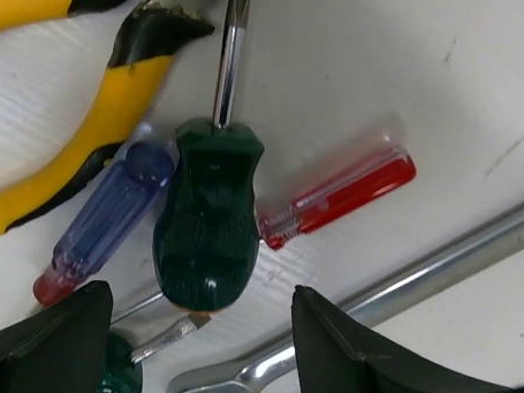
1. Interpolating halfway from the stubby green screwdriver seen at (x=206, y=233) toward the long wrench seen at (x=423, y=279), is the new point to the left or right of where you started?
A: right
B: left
A
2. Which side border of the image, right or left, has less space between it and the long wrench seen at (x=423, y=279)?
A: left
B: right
B
